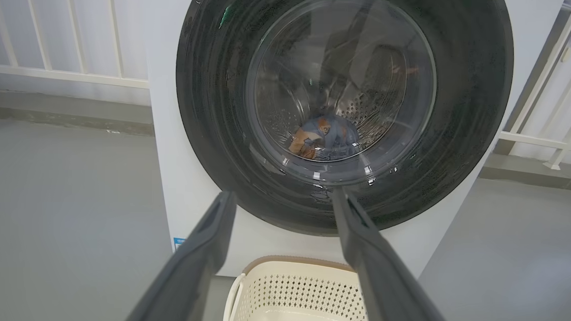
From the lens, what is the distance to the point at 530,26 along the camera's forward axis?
0.307m

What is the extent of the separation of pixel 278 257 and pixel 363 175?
0.237 m

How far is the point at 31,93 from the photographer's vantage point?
3.787 ft

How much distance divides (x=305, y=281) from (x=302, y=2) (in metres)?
0.502

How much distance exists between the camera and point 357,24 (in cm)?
34.2

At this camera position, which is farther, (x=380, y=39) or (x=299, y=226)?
(x=299, y=226)

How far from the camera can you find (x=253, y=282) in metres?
0.489

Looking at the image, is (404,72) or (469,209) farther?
(469,209)

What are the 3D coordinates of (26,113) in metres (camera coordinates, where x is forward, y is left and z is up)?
(1.065, 1.159, 0.209)

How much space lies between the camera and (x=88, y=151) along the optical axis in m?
0.996

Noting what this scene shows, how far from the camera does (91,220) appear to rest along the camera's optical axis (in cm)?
69.6

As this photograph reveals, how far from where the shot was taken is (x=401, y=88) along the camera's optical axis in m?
0.387

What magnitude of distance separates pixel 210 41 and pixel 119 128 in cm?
102.1

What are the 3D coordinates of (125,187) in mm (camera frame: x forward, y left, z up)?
(834, 537, -91)

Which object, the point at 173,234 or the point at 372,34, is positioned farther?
the point at 173,234

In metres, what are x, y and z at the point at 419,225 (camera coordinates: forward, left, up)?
(0.487, -0.267, -0.130)

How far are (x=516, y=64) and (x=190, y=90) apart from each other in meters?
0.469

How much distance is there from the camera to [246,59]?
0.352 m

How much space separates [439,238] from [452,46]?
38.3 cm

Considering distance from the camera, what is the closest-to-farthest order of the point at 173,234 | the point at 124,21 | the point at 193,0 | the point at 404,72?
1. the point at 193,0
2. the point at 404,72
3. the point at 173,234
4. the point at 124,21

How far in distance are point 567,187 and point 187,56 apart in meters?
1.669

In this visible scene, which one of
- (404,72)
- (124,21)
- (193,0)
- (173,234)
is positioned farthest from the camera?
(124,21)

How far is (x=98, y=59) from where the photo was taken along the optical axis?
0.998 meters
